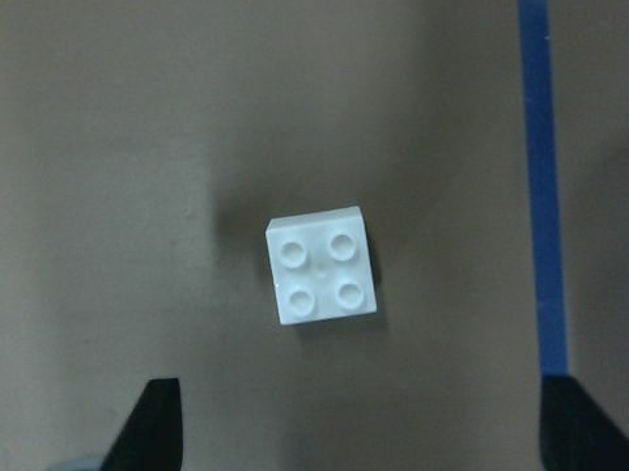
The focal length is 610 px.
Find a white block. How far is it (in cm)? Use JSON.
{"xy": [318, 250], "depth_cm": 18.8}
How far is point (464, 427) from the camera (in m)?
0.20
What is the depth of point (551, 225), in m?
0.20
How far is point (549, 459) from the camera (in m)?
0.14
